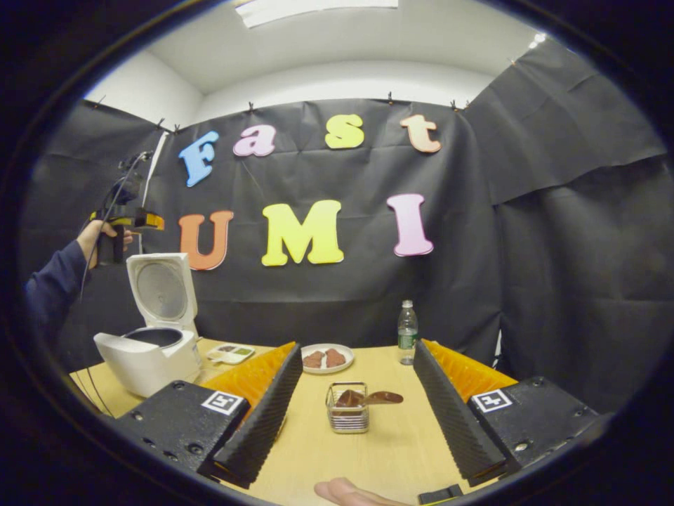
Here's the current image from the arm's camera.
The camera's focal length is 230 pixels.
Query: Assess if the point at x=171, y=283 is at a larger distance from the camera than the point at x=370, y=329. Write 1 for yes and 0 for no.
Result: 0
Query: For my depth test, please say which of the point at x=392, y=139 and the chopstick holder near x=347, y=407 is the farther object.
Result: The point at x=392, y=139 is more distant.
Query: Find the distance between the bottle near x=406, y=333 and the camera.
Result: Looks like 59.8 centimeters.
